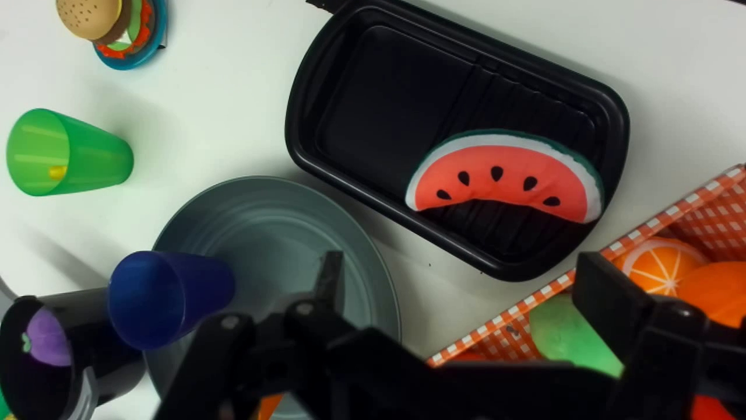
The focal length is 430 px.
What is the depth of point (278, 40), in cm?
40.0
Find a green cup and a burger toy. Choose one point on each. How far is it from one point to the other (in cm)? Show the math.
Green cup: at (68, 158), depth ≈ 37.1 cm
Burger toy: at (120, 24), depth ≈ 40.5 cm
Offset in the image plane ≈ 13.3 cm
Depth offset = 40.5 − 37.1 = 3.4 cm
Total distance = √(offset in the image plane² + depth offset²) = √(13.3² + 3.4²) = 13.7 cm
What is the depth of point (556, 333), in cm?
27.4
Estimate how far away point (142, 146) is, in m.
0.45
